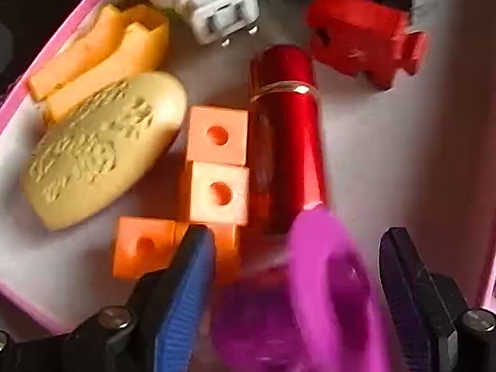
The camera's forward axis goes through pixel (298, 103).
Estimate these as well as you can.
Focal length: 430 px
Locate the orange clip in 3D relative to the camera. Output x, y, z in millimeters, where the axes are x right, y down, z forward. [-77, -24, 162]
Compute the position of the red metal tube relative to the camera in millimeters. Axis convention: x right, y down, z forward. [-3, 0, 140]
